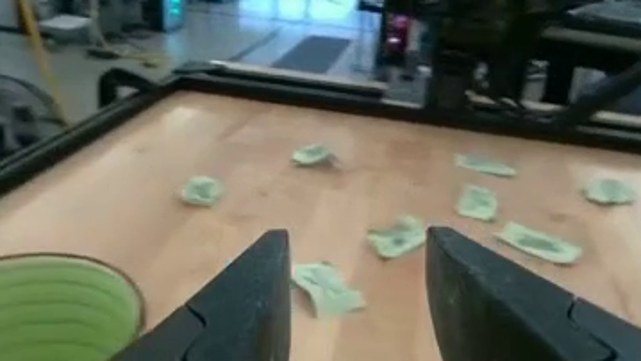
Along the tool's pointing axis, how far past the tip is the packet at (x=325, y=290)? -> 23.7cm
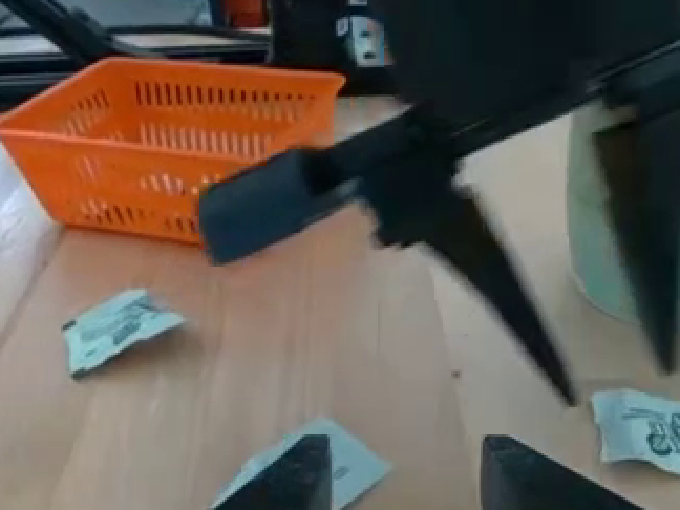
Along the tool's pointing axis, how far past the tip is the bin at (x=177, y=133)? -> 34.4cm
